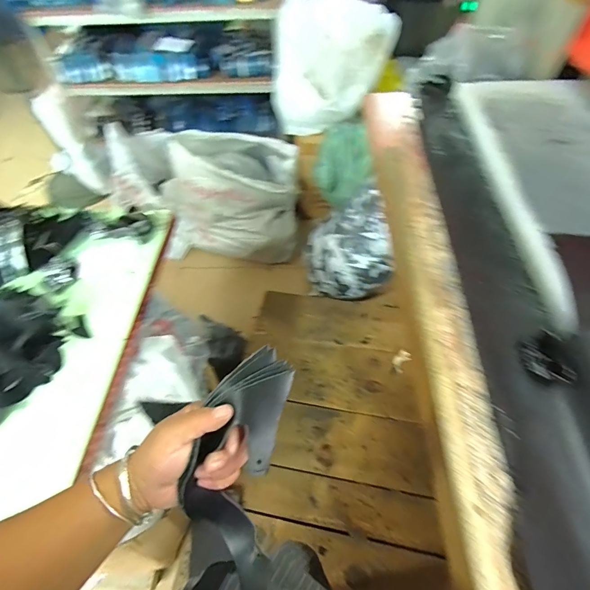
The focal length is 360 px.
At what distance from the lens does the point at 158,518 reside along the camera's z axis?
85.3cm

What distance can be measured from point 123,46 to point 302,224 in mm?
1165

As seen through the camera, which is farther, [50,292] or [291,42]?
[291,42]

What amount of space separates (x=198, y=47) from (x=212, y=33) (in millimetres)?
93

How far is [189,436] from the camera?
0.303 m

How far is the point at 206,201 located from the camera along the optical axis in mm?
1620

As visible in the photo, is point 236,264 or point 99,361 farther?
point 236,264

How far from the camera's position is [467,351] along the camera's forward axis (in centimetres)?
53.6

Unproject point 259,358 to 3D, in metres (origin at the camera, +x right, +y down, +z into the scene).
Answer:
(-0.032, 0.056, 0.319)

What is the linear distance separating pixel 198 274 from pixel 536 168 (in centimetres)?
154.3

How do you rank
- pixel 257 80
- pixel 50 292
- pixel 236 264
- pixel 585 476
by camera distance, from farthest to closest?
pixel 236 264
pixel 257 80
pixel 50 292
pixel 585 476

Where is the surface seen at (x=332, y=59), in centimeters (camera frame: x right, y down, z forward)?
(14.9, -94.8, 143.2)

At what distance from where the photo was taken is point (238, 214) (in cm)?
172.6

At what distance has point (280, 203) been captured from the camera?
69.51 inches

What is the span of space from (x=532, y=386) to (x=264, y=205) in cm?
143.2

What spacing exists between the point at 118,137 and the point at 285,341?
119.1cm

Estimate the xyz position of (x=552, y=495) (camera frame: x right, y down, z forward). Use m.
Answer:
(0.329, 0.257, 0.456)

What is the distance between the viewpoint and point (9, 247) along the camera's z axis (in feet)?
3.189

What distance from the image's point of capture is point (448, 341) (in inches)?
21.34

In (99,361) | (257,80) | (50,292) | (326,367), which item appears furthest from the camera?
(257,80)

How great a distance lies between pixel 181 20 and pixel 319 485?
192.5cm

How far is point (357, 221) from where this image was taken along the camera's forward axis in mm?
1533

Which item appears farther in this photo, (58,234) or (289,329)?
(289,329)
